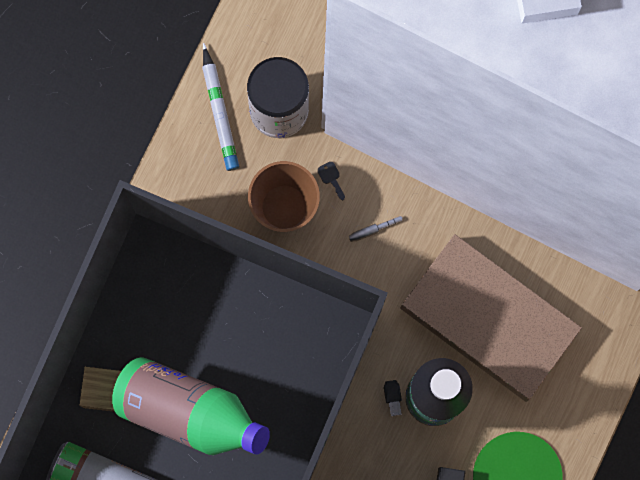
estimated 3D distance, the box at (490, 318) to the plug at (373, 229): 0.16 m
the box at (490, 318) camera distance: 2.21 m
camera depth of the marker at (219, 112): 2.27 m
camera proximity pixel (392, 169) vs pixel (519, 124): pixel (519, 124)
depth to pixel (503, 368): 2.21 m
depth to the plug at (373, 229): 2.25 m
